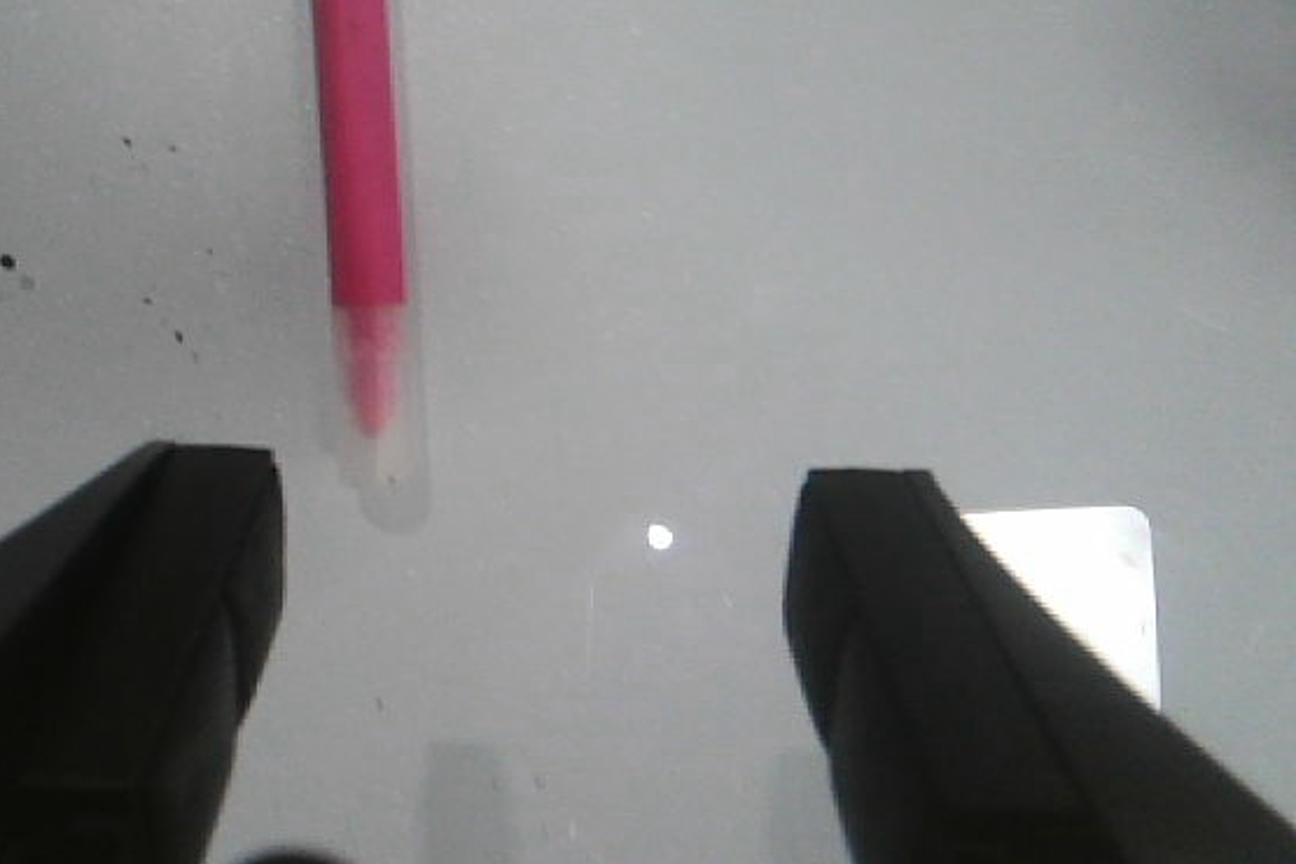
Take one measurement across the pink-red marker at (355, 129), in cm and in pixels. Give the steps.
True size: about 1.5 cm
Opposite edges: (322, 132), (395, 127)
Size in the image = sqrt((395 - 322)^2 + (132 - 127)^2) = 73 px
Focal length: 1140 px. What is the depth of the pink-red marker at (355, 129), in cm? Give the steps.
Distance from the camera = focal length * true size / size in the image = 1140 * 1.5 / 73 = 23.4 cm
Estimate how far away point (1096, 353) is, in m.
0.247
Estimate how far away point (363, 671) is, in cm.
24.3
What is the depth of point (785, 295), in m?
0.248
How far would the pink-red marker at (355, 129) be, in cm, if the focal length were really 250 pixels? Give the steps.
Distance from the camera = focal length * true size / size in the image = 250 * 1.5 / 73 = 5.1 cm
